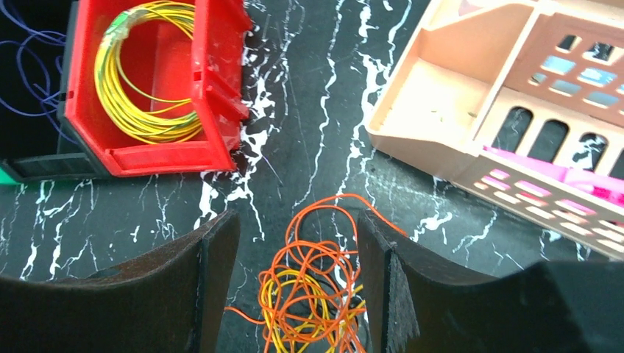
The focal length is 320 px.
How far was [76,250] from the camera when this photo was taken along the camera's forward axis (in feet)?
1.06

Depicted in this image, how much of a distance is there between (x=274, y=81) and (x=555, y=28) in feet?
0.68

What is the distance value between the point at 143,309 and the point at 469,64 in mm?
247

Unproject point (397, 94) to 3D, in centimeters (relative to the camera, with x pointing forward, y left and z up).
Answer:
(25.4, -6.8, 6.8)

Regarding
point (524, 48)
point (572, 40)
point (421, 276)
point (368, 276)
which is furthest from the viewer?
point (572, 40)

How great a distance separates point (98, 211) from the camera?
32.3 cm

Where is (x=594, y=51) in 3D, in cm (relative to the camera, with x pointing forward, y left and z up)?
(17.5, -15.6, 7.1)

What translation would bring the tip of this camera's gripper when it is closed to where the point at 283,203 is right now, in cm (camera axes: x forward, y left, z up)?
(12.2, 1.7, -0.2)

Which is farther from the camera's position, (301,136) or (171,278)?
(301,136)

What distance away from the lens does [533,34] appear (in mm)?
172

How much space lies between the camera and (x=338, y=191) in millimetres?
260

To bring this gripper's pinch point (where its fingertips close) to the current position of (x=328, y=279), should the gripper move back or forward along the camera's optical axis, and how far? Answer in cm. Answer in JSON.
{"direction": "forward", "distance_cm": 9.8}

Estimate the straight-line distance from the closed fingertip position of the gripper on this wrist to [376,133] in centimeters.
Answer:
9.5

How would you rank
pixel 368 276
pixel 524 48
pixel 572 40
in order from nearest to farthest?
pixel 368 276
pixel 524 48
pixel 572 40

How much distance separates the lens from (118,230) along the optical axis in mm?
313

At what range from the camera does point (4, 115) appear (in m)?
0.30

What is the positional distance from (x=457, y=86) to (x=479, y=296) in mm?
236

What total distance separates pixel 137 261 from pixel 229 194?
0.20m

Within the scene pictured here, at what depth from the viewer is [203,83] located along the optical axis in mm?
217

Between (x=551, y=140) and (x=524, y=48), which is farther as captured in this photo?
(x=551, y=140)

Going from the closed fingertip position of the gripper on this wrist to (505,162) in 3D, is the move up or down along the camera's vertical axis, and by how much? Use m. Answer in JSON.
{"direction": "up", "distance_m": 0.026}

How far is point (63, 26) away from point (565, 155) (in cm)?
47.7

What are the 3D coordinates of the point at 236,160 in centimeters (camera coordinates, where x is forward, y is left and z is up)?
(28.9, 6.9, 1.7)

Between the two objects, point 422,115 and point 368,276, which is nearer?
point 368,276

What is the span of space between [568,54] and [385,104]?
0.352ft

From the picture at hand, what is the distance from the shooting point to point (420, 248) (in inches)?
3.83

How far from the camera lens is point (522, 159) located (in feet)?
0.71
